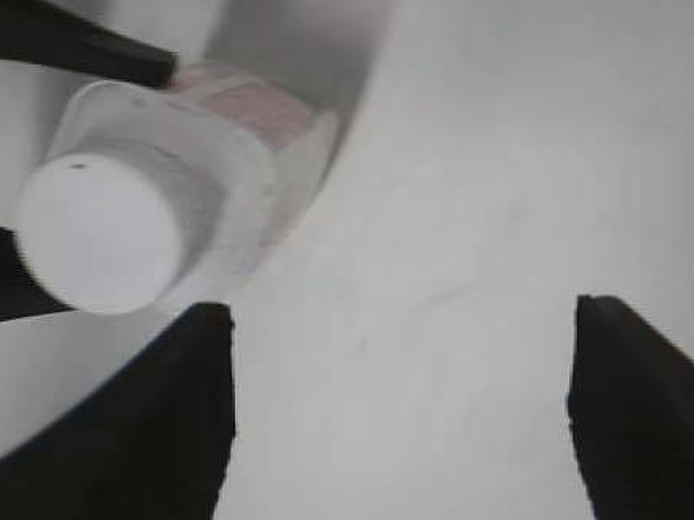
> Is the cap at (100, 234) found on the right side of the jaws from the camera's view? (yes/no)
no
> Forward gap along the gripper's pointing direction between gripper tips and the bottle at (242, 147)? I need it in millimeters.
about 84 millimeters
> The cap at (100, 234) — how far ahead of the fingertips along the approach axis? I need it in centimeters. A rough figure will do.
about 5 centimeters
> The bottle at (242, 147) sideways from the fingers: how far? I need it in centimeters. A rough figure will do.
left 4 centimeters
